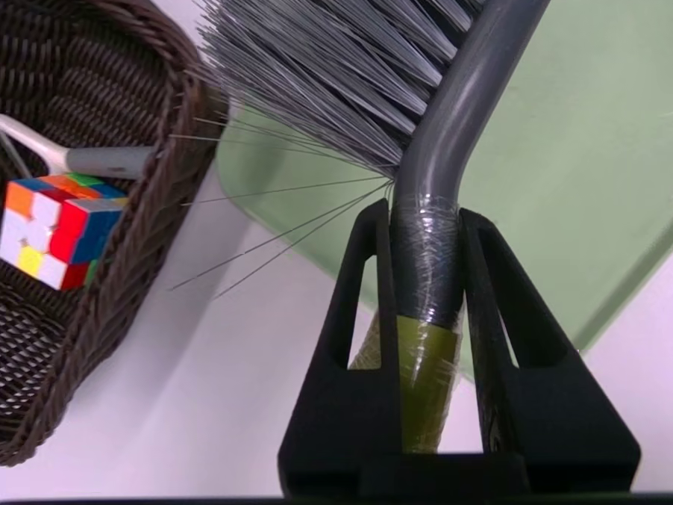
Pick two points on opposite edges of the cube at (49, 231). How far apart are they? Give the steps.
True size ≈ 7.2 cm
Edges: (28, 275), (77, 174)
Size in the image = √((77 - 28)² + (275 - 174)²) = 112 px
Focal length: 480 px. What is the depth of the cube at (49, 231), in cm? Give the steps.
Depth = focal length × true size / size in the image = 480 × 7.2 / 112 = 30.9 cm
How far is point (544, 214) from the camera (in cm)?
28.8
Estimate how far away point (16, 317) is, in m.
0.373
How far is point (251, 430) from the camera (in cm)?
36.8
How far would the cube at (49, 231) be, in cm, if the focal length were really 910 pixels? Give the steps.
Depth = focal length × true size / size in the image = 910 × 7.2 / 112 = 58.5 cm
